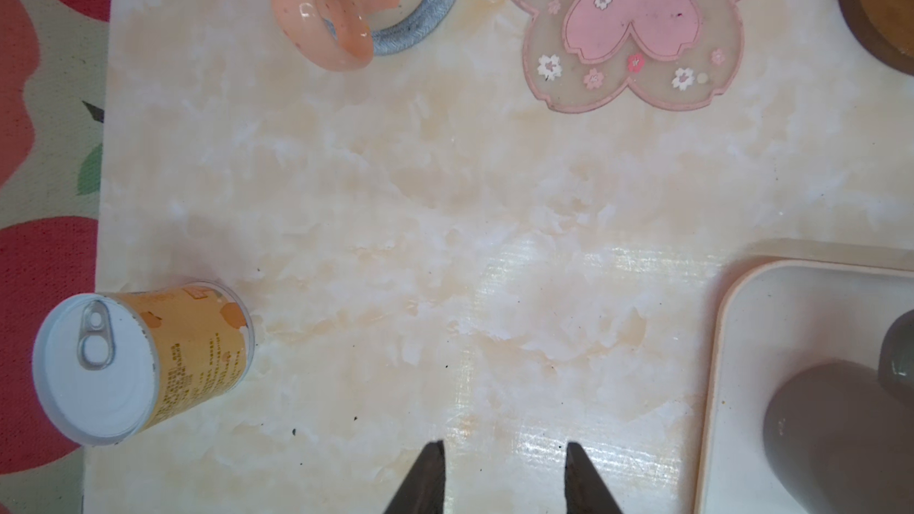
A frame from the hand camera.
Query: Relative to the gripper, how far over to the left or right is the blue-grey woven coaster located at (434, 14)?
(A) right 41 millimeters (B) left 41 millimeters
Result: B
Query: From the camera, how far is the blue-grey woven coaster located at (434, 14)?
(A) 218 millimeters (B) 472 millimeters (C) 101 millimeters (D) 1022 millimeters
Result: A
Query: wrist camera: gripper needs up or down to point at the blue-grey woven coaster located at (434, 14)?
(A) up (B) down
Result: A
